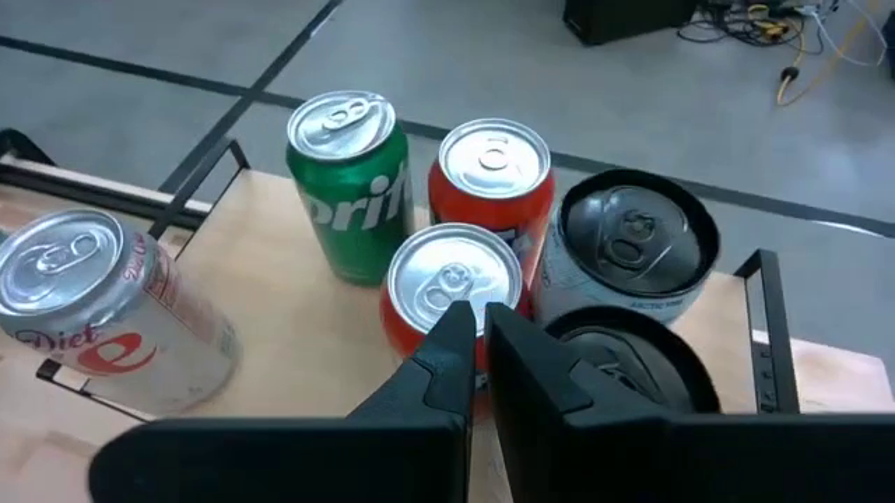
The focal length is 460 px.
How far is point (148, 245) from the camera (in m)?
0.209
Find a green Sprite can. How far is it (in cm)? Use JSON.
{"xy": [351, 173], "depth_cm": 22.8}
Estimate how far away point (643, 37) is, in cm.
219.0
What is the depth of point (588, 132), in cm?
183.5
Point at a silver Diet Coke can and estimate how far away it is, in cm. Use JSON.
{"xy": [88, 310], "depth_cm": 18.3}
